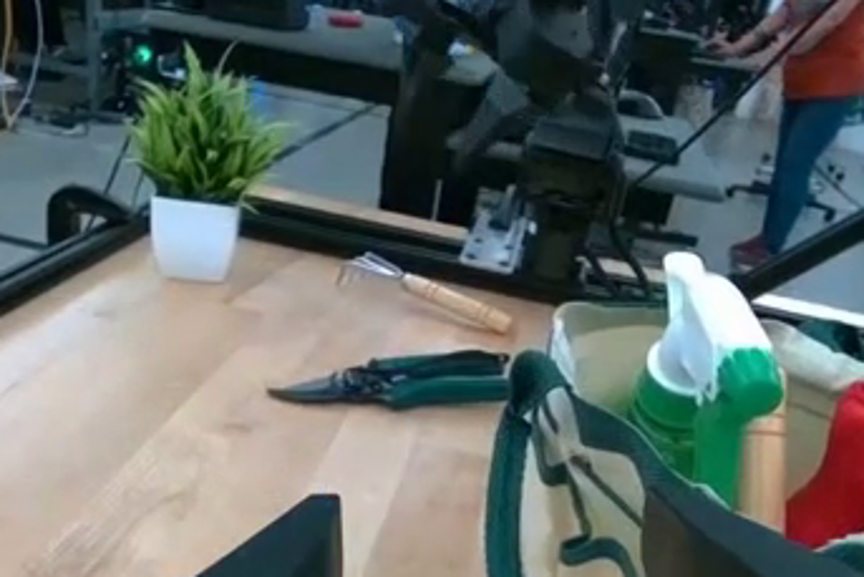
If the arms must not cross, with one working from the image's left and the other from its right, which object goes to the left arm, the green-white bottle near (711, 381) or the red glove near (862, 457)?
The green-white bottle.
Suppose the robot wants the green-white bottle near (711, 381) dead centre in its view. Should it rotate the camera right or left?
Right.
Does the red glove near (862, 457) come after or before the image centre in a left-to-right scan?
After.
